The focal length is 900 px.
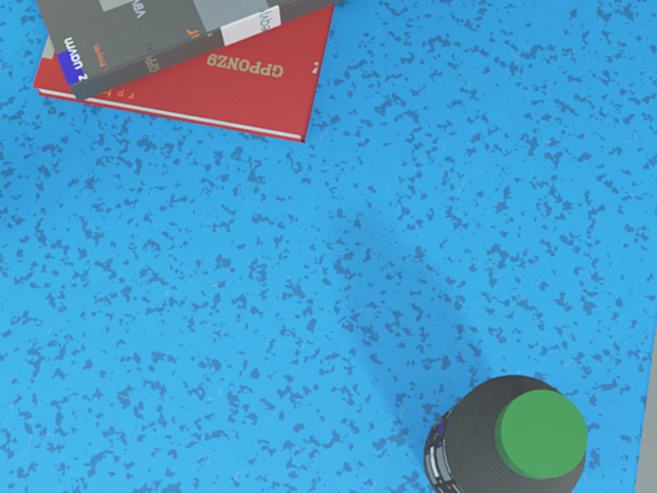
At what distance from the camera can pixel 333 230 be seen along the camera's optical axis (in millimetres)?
498

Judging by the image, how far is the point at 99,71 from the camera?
1.617ft

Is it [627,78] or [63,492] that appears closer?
[63,492]

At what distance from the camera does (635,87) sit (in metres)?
0.52

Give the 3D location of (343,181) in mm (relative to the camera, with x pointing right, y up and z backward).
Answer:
(9, 37, -506)

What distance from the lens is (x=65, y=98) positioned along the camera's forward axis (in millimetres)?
521

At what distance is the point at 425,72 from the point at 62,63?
205 mm

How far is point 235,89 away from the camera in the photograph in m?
0.51

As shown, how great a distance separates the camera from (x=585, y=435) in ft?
1.02

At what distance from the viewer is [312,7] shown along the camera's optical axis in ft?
1.70

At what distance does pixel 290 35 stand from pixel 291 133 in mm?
61

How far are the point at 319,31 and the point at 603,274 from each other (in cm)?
21.0

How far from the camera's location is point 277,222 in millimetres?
500

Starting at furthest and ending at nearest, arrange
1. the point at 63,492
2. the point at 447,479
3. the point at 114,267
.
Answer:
the point at 114,267 > the point at 63,492 > the point at 447,479

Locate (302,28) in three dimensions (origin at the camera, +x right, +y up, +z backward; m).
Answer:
(-0.015, 0.126, -0.521)

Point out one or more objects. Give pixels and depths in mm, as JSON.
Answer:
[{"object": "bottle", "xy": [507, 440], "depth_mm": 311}]

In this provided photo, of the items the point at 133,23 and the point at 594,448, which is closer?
the point at 594,448

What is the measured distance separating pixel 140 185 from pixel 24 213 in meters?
0.07
